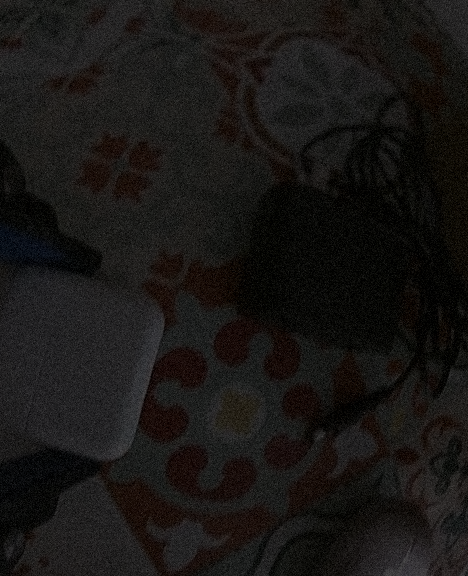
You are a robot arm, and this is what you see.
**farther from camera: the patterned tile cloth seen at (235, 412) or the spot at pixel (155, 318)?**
I'd go with the patterned tile cloth seen at (235, 412).

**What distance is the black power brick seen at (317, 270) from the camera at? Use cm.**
Roughly 12.1 cm.

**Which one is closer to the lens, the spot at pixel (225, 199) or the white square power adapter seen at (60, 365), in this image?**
Should be the white square power adapter seen at (60, 365).

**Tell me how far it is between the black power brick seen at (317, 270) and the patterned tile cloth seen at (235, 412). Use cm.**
Close to 5.4 cm.

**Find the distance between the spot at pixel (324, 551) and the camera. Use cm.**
The spot at pixel (324, 551) sits about 13.6 cm away.

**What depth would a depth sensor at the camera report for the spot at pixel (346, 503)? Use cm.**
Approximately 14.1 cm.

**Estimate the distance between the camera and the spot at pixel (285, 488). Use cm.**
Its depth is about 13.5 cm.

